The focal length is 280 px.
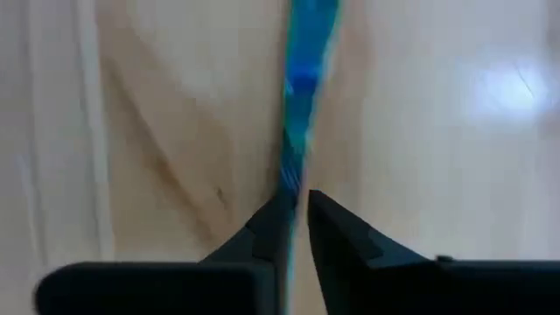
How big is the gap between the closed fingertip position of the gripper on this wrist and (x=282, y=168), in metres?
0.019

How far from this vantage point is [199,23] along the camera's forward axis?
11.1 centimetres

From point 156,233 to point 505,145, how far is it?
160 millimetres

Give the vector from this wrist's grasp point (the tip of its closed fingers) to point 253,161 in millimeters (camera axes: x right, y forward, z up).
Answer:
(-21, 8, 17)

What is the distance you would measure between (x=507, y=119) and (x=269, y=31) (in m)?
0.116

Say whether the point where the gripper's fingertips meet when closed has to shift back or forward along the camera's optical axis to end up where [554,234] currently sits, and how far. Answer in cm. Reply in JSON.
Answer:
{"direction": "forward", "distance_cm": 2.8}

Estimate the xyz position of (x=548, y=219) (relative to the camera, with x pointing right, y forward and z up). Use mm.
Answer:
(130, 136, -29)

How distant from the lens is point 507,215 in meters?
0.133

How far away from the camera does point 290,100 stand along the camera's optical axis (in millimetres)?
115

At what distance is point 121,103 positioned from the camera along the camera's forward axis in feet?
0.358

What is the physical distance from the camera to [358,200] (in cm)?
12.3

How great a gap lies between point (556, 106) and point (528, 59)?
1.04 inches

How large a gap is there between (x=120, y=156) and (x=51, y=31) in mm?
52

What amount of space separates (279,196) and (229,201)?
29 millimetres

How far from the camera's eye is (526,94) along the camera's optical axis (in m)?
0.130

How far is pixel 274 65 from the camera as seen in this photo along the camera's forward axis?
11.5 centimetres

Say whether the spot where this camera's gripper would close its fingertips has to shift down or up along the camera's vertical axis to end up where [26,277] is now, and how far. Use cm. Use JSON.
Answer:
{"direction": "down", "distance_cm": 2.8}

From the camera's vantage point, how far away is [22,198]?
0.107 meters

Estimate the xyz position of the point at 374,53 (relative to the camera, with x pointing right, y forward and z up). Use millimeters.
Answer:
(41, 120, 45)

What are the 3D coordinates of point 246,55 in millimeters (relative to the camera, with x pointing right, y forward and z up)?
(-13, 114, 41)

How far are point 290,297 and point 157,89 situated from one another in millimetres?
102

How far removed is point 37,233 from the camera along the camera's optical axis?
0.356ft
